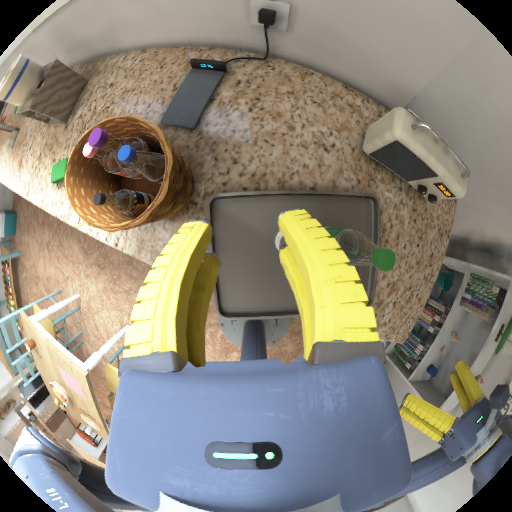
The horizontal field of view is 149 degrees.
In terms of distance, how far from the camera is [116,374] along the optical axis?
3.521 ft

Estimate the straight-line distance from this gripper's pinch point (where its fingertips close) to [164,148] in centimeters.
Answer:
19.9

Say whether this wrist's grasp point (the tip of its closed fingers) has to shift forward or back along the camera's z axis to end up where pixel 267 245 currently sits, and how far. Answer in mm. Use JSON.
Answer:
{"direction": "forward", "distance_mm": 273}

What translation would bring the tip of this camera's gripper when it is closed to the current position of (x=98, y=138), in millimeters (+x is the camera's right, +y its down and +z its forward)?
(-202, -146, 19)

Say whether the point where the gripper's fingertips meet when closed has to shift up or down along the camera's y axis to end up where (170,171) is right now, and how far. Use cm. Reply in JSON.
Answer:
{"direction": "up", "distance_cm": 10.6}

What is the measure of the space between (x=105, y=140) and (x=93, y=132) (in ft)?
0.08

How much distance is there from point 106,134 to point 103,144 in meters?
0.01

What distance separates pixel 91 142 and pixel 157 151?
6.09 inches

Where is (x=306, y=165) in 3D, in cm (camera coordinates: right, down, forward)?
(11.0, -19.8, 38.7)

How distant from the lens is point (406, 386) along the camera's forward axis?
0.95m

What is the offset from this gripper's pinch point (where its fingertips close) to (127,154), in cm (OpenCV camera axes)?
(-15.9, -12.1, 4.4)

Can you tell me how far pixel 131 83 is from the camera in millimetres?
328

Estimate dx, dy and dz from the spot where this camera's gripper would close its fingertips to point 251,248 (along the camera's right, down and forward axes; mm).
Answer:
(-3, -6, 274)

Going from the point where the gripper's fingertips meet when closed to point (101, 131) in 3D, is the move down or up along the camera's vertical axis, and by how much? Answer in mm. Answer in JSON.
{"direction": "up", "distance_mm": 156}

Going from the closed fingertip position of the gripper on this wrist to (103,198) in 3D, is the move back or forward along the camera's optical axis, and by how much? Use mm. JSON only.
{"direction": "forward", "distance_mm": 89}

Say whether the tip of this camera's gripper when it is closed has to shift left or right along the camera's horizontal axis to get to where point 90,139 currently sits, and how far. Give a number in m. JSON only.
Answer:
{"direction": "left", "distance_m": 0.220}

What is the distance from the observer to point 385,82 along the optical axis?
26.3 cm

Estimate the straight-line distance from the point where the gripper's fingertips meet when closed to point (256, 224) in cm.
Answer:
27.0

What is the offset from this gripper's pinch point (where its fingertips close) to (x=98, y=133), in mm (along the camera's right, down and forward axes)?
(-204, -154, 18)

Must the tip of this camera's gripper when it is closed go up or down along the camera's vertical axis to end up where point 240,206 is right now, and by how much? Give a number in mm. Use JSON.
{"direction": "up", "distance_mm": 95}
